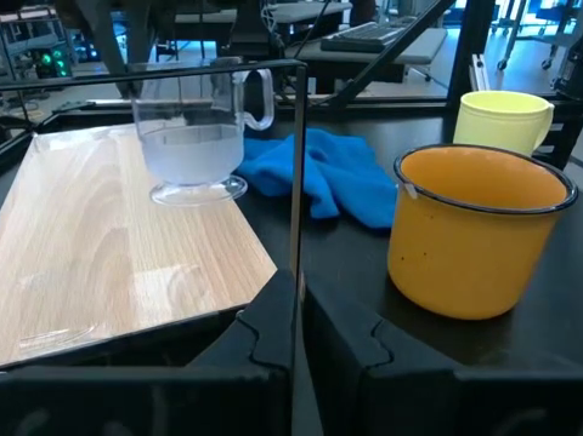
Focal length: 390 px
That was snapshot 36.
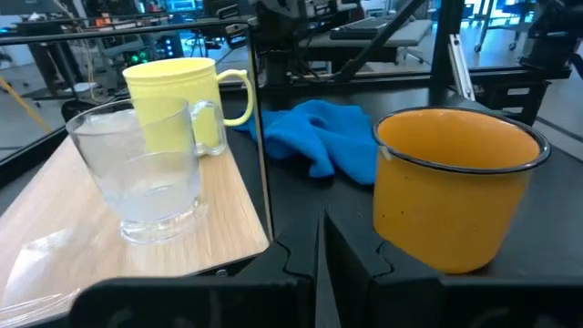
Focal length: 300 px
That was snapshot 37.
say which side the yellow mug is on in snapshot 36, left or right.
right

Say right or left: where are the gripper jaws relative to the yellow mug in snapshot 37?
left

